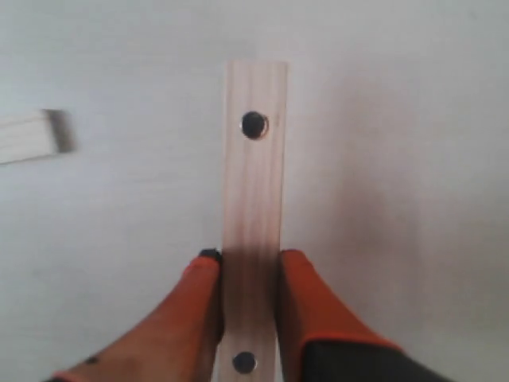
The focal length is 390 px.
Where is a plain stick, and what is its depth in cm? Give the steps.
Position in the image: (32, 138)
Endpoints: (30, 112), (38, 158)
Apparent span = sqrt((38 - 30)^2 + (158 - 112)^2) = 47 px
Actual span: about 1.9 cm
Depth = focal length * actual span / apparent span = 390 * 1.9 / 47 = 15.8 cm
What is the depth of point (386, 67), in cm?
14.5
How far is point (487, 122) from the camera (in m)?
0.145
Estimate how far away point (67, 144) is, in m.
0.158
